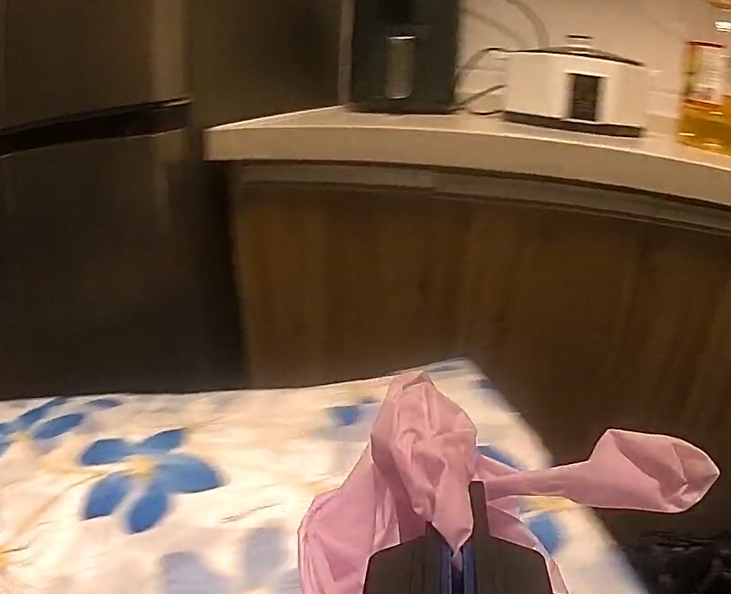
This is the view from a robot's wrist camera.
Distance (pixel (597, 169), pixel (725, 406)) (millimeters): 425
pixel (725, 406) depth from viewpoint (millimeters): 727
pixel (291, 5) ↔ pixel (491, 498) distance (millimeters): 1071
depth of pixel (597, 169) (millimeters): 668
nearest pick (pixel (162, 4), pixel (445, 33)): pixel (162, 4)
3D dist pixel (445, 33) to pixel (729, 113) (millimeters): 564
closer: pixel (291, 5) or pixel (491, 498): pixel (491, 498)
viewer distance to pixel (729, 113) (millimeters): 851
